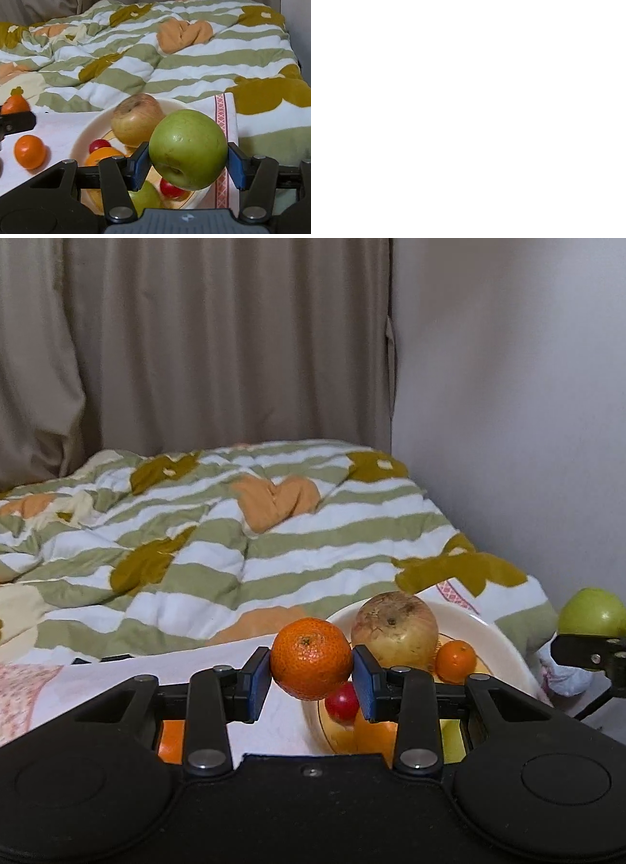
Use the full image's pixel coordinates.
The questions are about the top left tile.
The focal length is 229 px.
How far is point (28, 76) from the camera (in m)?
0.77
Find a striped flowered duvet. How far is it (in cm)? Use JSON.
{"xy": [138, 51], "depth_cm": 76.4}
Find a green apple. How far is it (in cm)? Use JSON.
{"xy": [188, 147], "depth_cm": 11.4}
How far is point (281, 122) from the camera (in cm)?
42.2
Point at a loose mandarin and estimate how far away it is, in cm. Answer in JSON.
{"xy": [30, 151], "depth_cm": 27.9}
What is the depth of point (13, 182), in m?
0.27
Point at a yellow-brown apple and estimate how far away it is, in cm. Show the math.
Position in the image: (137, 118)
Endpoints: (120, 142), (151, 96)
Apparent size = √((151 - 120)² + (142 - 96)²) = 55 px
Real size ≈ 7.0 cm
Distance = focal length × real size / apparent size = 229 × 7.0 / 55 = 29.1 cm
